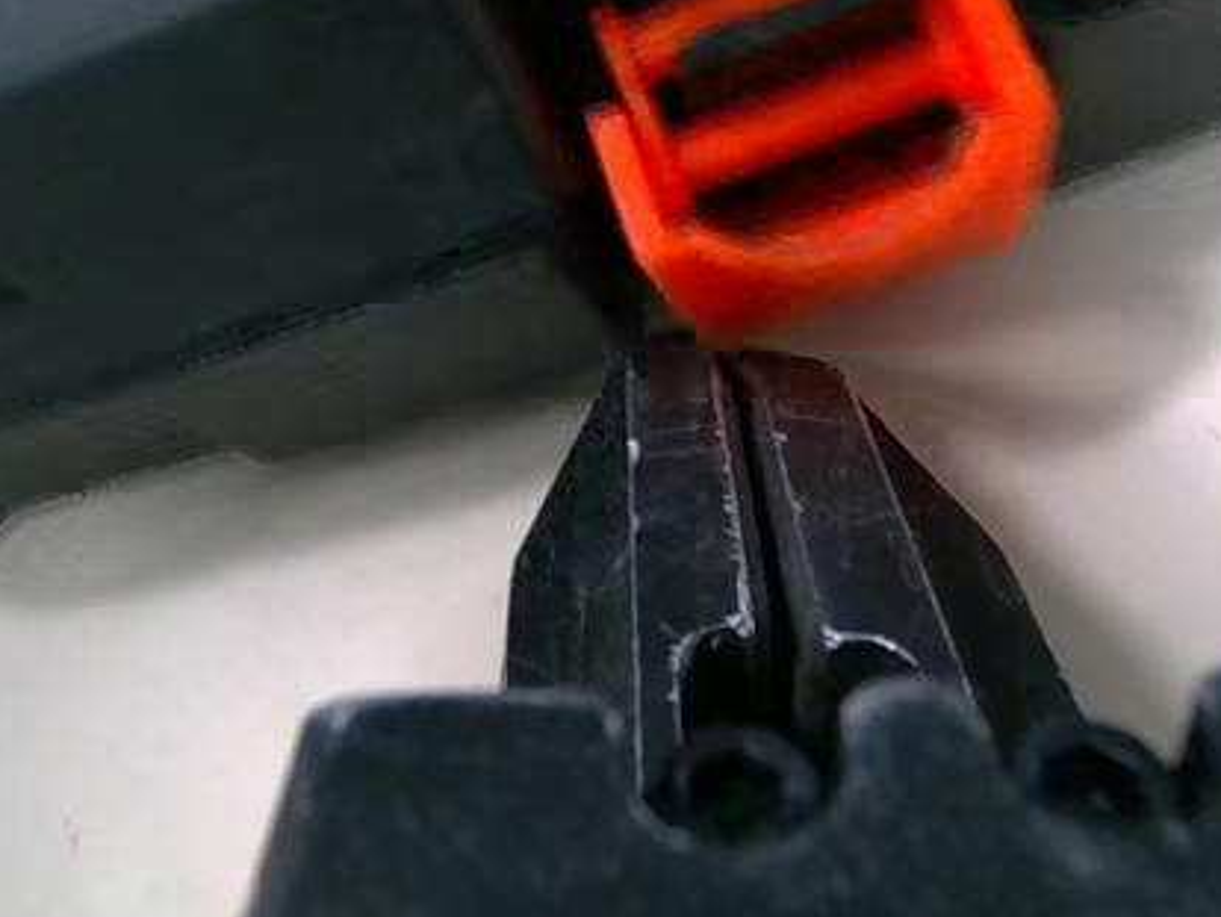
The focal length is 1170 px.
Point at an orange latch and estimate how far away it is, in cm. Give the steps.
Position in the image: (830, 128)
Edges: (616, 203), (1023, 36)
Span in pixels = sqrt((1023 - 616)^2 + (203 - 36)^2) = 440 px
Physical span ≈ 2.8 cm
Depth = focal length * physical span / span in pixels = 1170 * 2.8 / 440 = 7.4 cm
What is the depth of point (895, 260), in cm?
7.6
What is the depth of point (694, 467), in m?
0.084
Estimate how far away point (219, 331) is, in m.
0.086
